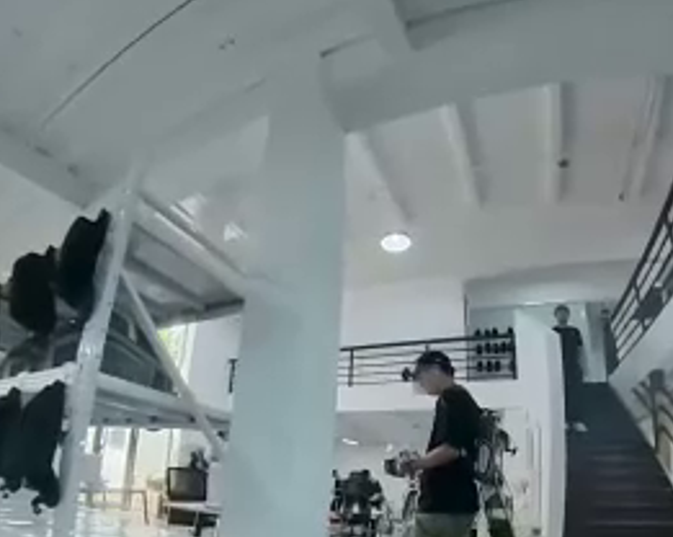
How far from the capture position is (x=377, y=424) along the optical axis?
6583mm

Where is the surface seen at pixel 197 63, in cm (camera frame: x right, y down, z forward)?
(-53.9, -88.1, 156.8)

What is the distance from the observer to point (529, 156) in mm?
6076

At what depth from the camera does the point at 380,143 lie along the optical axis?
596.1 centimetres

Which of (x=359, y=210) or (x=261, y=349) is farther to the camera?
(x=359, y=210)

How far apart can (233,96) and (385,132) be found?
436.5 cm

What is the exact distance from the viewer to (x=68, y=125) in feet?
5.649

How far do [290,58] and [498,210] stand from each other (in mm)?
6307

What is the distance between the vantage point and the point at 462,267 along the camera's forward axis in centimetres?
693.4

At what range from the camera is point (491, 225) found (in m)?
7.044

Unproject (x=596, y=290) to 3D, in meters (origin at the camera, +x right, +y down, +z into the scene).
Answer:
(4.479, 0.149, 6.372)

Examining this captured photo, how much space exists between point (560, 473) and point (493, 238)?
17.369ft

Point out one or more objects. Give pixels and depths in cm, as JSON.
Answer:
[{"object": "staircase", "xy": [620, 515], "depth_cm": 259.6}]

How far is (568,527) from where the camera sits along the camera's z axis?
194.8cm

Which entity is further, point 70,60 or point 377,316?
point 377,316

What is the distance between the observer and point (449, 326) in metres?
6.628

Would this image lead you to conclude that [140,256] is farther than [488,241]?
No

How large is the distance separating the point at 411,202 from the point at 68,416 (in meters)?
6.836
